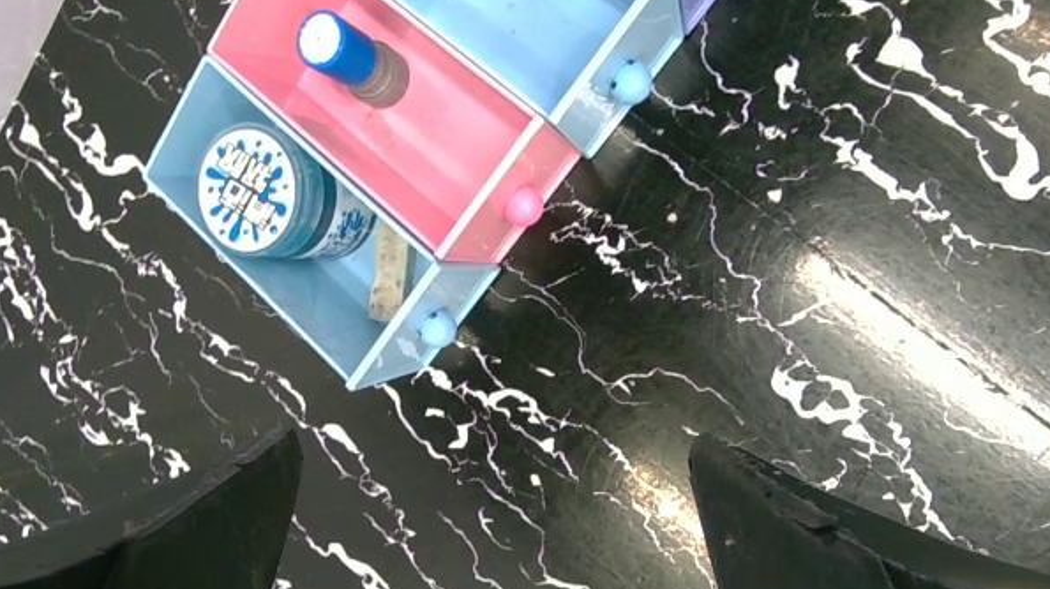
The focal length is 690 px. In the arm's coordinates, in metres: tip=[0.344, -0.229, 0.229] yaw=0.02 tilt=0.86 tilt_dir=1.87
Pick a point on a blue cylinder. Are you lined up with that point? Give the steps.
Blue cylinder: pixel (334, 48)
Going straight down, the gripper lands at: (628, 374)
Offset right in the picture ≈ -0.130 m
Offset up in the picture ≈ 0.154 m
Picture right, in the arm's axes = (cos(yaw), sin(yaw)) = (cos(0.02), sin(0.02)) = (1.000, 0.020)
Picture up, in the arm's axes = (-sin(yaw), cos(yaw)) = (-0.020, 1.000)
Move = offset right × picture right + offset up × picture up = -0.130 × (1.000, 0.020) + 0.154 × (-0.020, 1.000) = (-0.133, 0.151) m
Goal = tip + move = (0.344, -0.229) + (-0.133, 0.151) = (0.211, -0.078) m
Length of the move = √((-0.133)² + 0.151²) = 0.201 m
Lined up (within 0.02 m)? 0.201 ≥ 0.02, so no
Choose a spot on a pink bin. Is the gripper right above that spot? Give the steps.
Pink bin: pixel (459, 161)
Going straight down, the gripper lands at: (628, 374)
Offset right in the picture ≈ -0.093 m
Offset up in the picture ≈ 0.113 m
Picture right, in the arm's axes = (cos(yaw), sin(yaw)) = (cos(0.02), sin(0.02)) = (1.000, 0.020)
Picture up, in the arm's axes = (-sin(yaw), cos(yaw)) = (-0.020, 1.000)
Move = offset right × picture right + offset up × picture up = -0.093 × (1.000, 0.020) + 0.113 × (-0.020, 1.000) = (-0.095, 0.111) m
Goal = tip + move = (0.344, -0.229) + (-0.095, 0.111) = (0.249, -0.118) m
Length of the move = √((-0.095)² + 0.111²) = 0.146 m
Lined up (within 0.02 m)? 0.146 ≥ 0.02, so no
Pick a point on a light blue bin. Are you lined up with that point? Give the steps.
Light blue bin: pixel (318, 295)
Going straight down, the gripper lands at: (628, 374)
Offset right in the picture ≈ -0.163 m
Offset up in the picture ≈ 0.039 m
Picture right, in the arm's axes = (cos(yaw), sin(yaw)) = (cos(0.02), sin(0.02)) = (1.000, 0.020)
Picture up, in the arm's axes = (-sin(yaw), cos(yaw)) = (-0.020, 1.000)
Move = offset right × picture right + offset up × picture up = -0.163 × (1.000, 0.020) + 0.039 × (-0.020, 1.000) = (-0.164, 0.036) m
Goal = tip + move = (0.344, -0.229) + (-0.164, 0.036) = (0.180, -0.193) m
Length of the move = √((-0.164)² + 0.036²) = 0.168 m
Lined up (within 0.02 m)? 0.168 ≥ 0.02, so no
